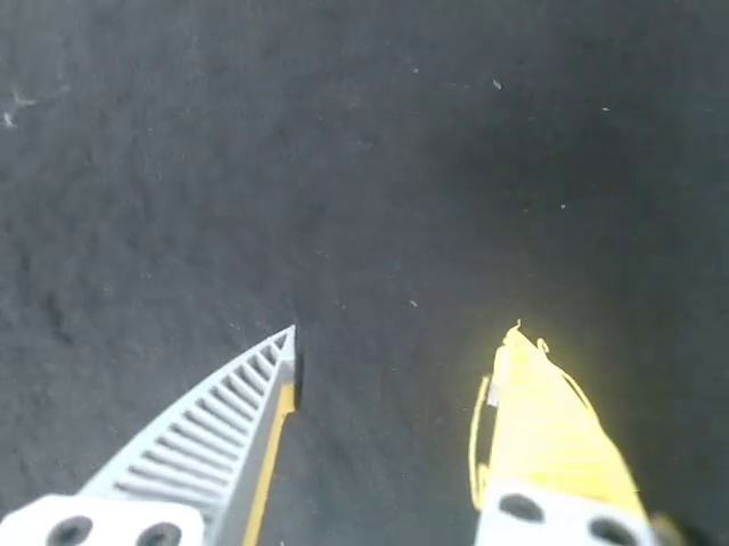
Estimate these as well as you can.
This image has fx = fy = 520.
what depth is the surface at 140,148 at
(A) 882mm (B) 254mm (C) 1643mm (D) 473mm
(B) 254mm

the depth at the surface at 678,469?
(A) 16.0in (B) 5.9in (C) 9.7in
(C) 9.7in

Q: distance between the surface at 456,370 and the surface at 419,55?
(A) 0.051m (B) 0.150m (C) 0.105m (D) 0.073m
(B) 0.150m

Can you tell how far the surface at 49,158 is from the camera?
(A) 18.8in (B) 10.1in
(B) 10.1in

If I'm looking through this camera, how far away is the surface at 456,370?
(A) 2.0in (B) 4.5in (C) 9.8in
(C) 9.8in

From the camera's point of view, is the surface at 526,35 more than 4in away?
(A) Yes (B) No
(A) Yes

